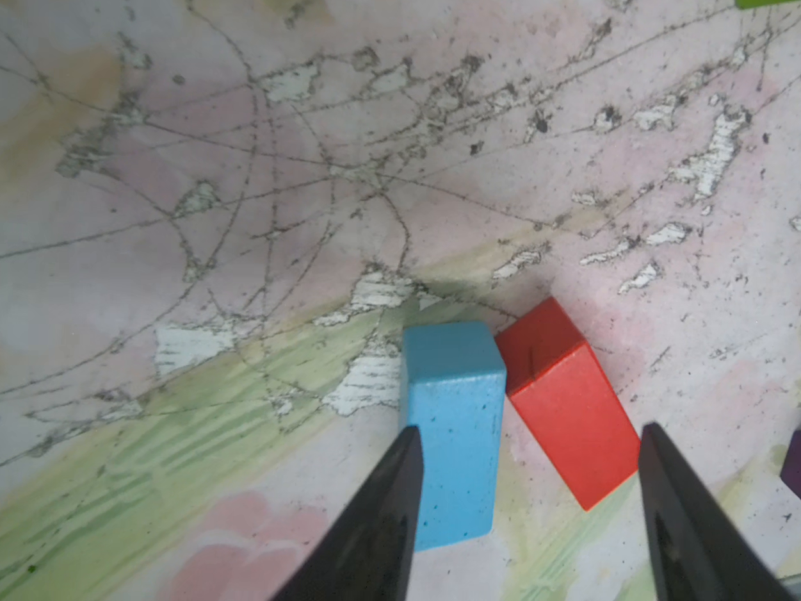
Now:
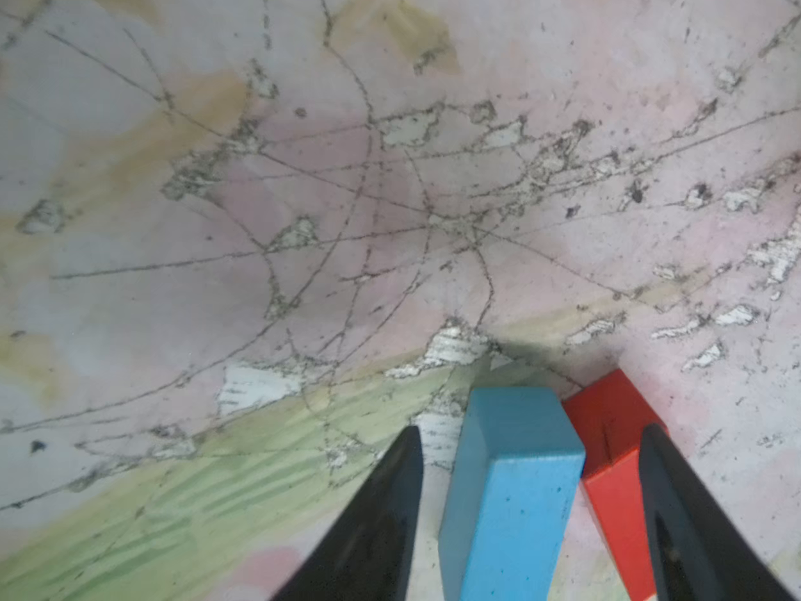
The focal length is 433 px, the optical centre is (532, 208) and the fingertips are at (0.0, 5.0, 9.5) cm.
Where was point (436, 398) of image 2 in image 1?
[371, 342]
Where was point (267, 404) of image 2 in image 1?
[203, 361]
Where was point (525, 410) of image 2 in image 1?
[452, 341]
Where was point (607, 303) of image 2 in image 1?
[529, 234]
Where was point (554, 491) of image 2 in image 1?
[479, 408]
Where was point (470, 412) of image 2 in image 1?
[404, 351]
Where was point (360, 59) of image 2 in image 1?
[228, 20]
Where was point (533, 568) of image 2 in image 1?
[472, 482]
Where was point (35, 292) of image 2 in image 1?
out of view
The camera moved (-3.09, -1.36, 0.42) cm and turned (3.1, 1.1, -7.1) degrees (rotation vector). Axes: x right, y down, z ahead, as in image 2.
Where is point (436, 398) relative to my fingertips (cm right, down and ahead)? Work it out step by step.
Same point in image 1: (371, 342)
Lens distortion: small
With the camera's turn undone = (371, 342) rotated by (-3.1, -1.1, 7.1) degrees = (341, 347)
Shift in x = 341 - 436 = -95 px
Pixels from centre = 341 - 532 = -191 px
Depth = (focal length × move right - pixels from centre × move ahead) / shift = (433 × (-3.09) - (-191) × 0.42) / (-95) = (-1337.97 - (-80.22)) / (-95) = -1257.75 / (-95) = 13.2 cm
Right of the camera ≈ -2.9 cm
Down from the camera ≈ 5.5 cm
Offset = (right, down, depth) - fingertips = (-2.9, 5.5, 13.2) - (0.0, 5.0, 9.5) = (-2.9, 0.5, 3.7) cm
If I closed now, would that point be between the fingertips? no
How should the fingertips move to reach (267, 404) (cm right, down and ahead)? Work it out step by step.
Same point in image 1: (203, 361)
Lens distortion: small
With the camera's turn undone = (203, 361) rotated by (-3.1, -1.1, 7.1) degrees = (165, 346)
Shift in x = 165 - 267 = -102 px
Pixels from centre = 165 - 532 = -367 px
Depth = (focal length × move right - pixels from centre × move ahead) / shift = (433 × (-3.09) - (-367) × 0.42) / (-102) = (-1337.97 - (-154.14)) / (-102) = -1183.83 / (-102) = 11.6 cm
Right of the camera ≈ -7.1 cm
Down from the camera ≈ 5.0 cm
Offset = (right, down, depth) - fingertips = (-7.1, 5.0, 11.6) - (0.0, 5.0, 9.5) = (-7.1, 0.0, 2.1) cm
If I closed now, would that point be between the fingertips? no
